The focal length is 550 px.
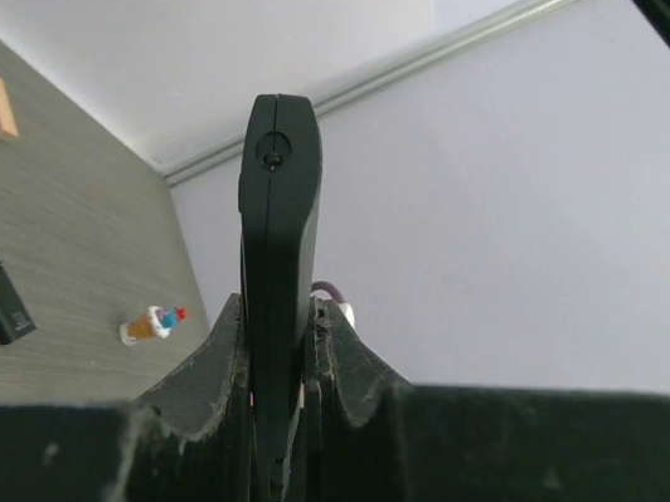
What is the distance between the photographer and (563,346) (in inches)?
33.66

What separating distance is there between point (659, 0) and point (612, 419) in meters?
3.121

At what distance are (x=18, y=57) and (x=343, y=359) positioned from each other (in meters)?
0.737

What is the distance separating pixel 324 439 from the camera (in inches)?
2.94

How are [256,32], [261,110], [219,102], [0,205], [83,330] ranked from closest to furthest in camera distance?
1. [261,110]
2. [0,205]
3. [83,330]
4. [256,32]
5. [219,102]

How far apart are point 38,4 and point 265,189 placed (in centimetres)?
72.7

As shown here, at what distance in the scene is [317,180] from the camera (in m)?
0.092

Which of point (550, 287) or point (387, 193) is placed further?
point (387, 193)

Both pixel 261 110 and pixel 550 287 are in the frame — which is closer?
pixel 261 110

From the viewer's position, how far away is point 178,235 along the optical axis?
0.966 m

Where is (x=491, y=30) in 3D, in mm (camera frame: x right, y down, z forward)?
(287, -406, 1015)

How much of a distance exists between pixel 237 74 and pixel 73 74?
0.860 feet

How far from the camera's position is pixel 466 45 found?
1.027 meters

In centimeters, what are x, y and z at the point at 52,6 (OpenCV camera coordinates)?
(-35.8, -31.0, 65.7)

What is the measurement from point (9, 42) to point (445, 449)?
79.6 cm

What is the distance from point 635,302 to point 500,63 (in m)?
0.478

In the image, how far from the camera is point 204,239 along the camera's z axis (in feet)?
3.341

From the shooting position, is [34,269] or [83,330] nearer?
[34,269]

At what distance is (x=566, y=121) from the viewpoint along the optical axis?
96.0cm

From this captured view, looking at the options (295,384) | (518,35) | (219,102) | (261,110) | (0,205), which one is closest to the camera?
(261,110)

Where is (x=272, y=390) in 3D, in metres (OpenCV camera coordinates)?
(-0.013, 0.029, 0.114)

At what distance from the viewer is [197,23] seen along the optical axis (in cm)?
77.3

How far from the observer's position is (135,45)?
76.4 centimetres
